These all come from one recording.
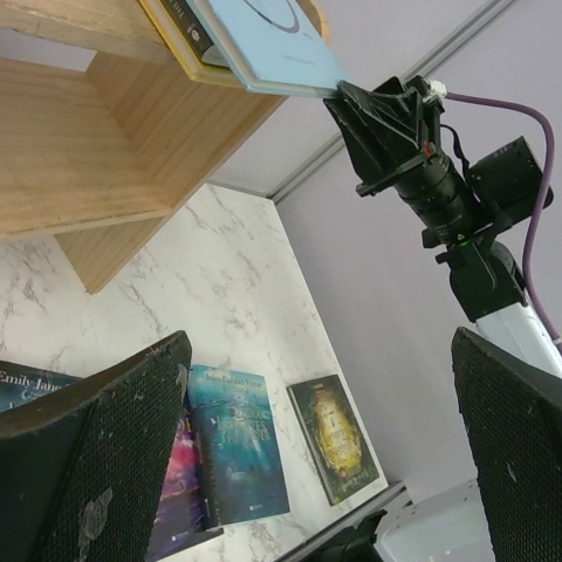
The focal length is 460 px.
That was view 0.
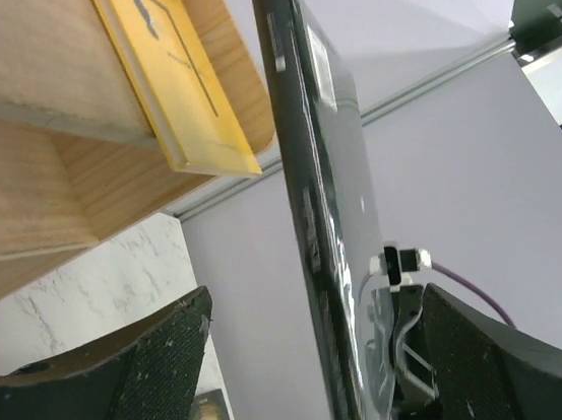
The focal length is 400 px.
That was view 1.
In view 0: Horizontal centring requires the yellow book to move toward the right.
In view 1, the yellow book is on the left.
